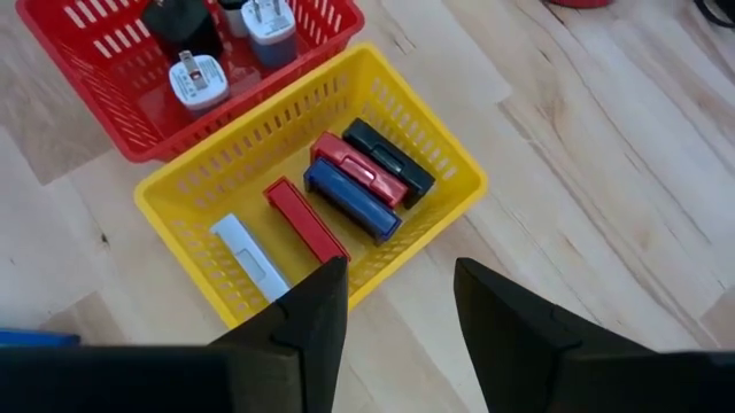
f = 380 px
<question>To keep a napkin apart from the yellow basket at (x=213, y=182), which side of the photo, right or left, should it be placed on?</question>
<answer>Right</answer>
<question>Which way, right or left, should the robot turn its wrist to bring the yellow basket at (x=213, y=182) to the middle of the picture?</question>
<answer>Left</answer>
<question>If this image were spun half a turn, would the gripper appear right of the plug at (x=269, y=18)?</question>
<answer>No</answer>
